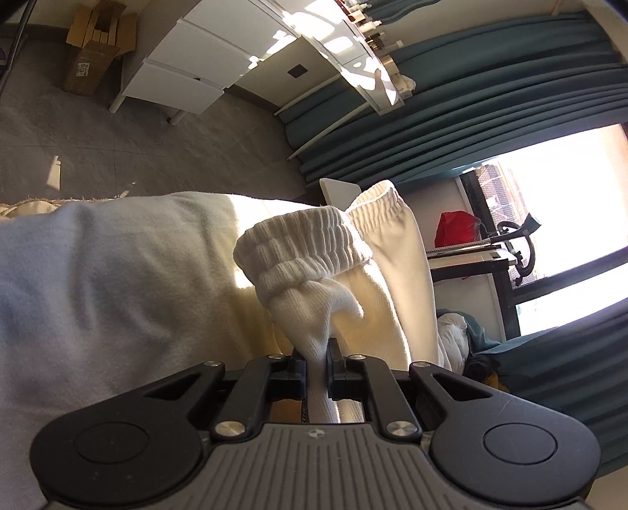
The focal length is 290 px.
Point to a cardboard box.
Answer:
[94,47]

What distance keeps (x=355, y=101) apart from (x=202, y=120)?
937 millimetres

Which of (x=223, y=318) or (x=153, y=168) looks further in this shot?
(x=153, y=168)

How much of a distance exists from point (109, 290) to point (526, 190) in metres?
1.93

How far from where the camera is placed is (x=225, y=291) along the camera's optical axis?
0.601 ft

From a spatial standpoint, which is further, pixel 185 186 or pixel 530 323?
pixel 530 323

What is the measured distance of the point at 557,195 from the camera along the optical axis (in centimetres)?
127.6

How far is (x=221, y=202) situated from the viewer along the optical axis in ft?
0.72

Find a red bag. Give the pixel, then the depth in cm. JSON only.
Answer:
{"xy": [457, 228], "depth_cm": 131.3}

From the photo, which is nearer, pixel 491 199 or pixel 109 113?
pixel 109 113

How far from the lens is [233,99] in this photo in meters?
1.43

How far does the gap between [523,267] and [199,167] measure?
56.71 inches

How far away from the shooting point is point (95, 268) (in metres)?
0.11

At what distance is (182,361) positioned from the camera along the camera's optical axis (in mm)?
143

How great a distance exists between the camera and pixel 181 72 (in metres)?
0.73

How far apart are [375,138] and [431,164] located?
14.57 inches

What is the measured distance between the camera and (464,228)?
130.1 centimetres

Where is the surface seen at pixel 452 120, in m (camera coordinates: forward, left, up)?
(1.370, -0.777, 0.863)

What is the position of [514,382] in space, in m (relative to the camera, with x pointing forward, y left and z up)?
(1.326, -1.162, -0.647)
